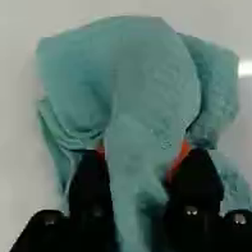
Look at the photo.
Can you tell how far point column 207, row 99 is from the camera? Use inches. Just the number.
6.1
Is point column 27, row 144 in excess of 10 inches from the lens? Reply YES or NO.
NO
Quick one: depth of the green towel near column 138, row 72? Use inches. Just the number.
5.5
What distance separates point column 244, row 236 from the camera? Use inches. Just the number.
4.7
